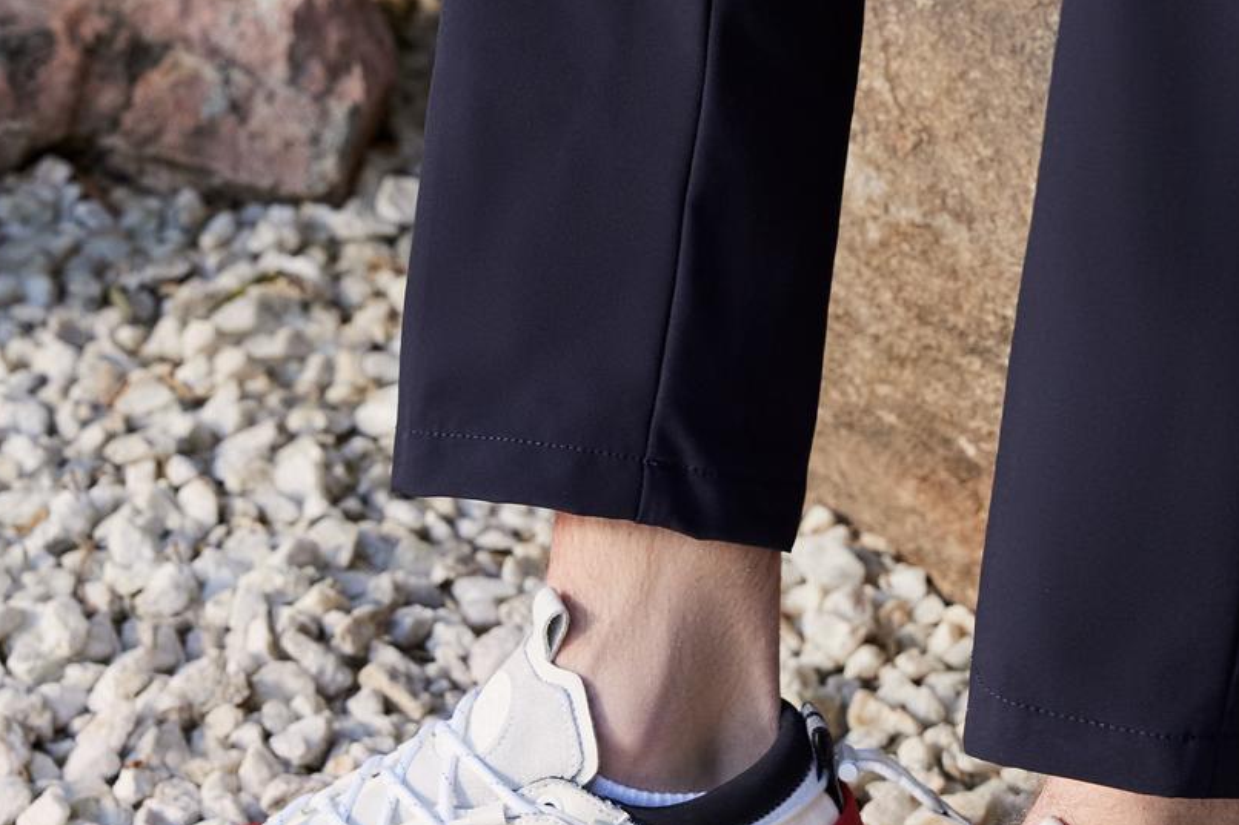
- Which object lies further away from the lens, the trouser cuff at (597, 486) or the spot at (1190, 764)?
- The trouser cuff at (597, 486).
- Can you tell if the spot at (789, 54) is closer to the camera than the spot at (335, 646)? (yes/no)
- Yes.
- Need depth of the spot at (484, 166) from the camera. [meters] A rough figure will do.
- 1.3 m.
